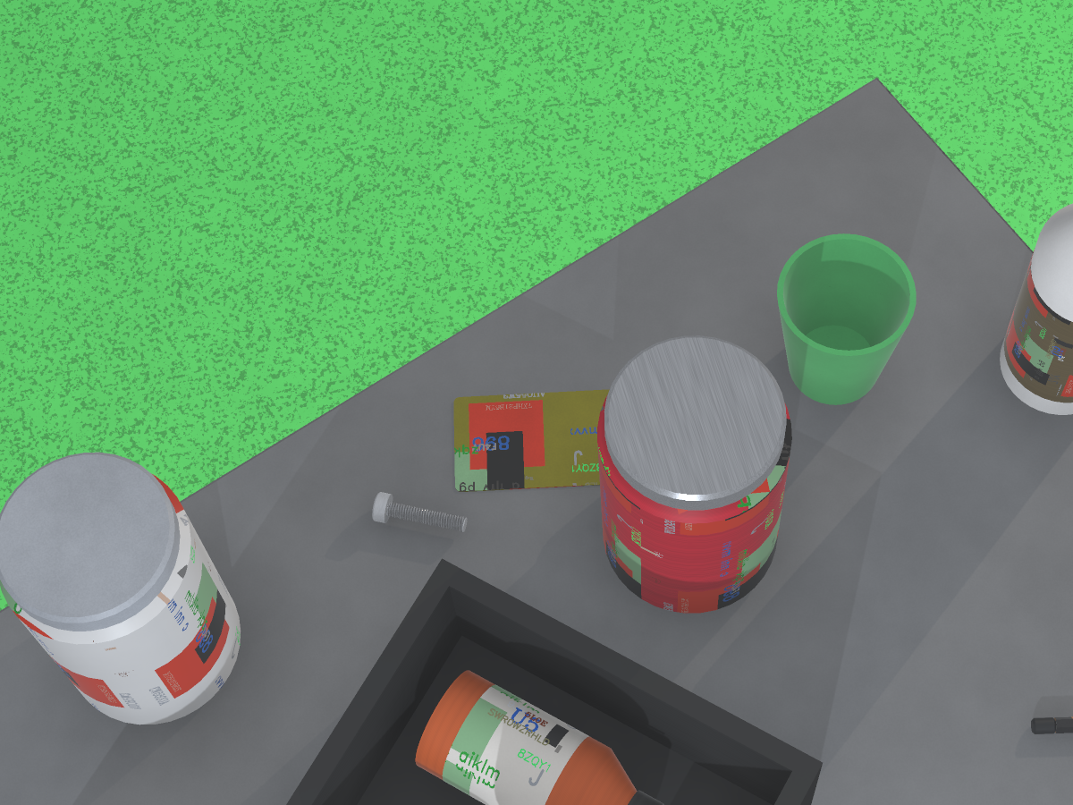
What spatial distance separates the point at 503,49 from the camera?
2.230 meters

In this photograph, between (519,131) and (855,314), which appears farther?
(519,131)

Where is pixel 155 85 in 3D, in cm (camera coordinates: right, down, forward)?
(-40.9, -34.0, 223.3)

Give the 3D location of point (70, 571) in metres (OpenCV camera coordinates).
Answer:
(-0.203, 0.073, 0.906)

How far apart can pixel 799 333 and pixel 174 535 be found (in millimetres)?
319

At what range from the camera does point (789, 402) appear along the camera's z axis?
42.86 inches

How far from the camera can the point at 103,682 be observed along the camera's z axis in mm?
965

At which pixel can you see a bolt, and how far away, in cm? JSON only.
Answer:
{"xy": [413, 513], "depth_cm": 106.2}

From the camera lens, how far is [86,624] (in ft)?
2.955

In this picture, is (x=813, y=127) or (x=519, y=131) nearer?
(x=813, y=127)

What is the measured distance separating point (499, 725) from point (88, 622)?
197mm

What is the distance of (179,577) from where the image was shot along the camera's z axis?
92.3cm

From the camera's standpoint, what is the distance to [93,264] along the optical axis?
2.143m

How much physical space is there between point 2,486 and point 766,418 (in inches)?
50.47

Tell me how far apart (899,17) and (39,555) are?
1522mm

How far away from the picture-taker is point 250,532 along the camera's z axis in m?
1.073

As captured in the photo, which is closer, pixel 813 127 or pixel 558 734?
pixel 558 734

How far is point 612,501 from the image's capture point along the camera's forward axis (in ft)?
3.148
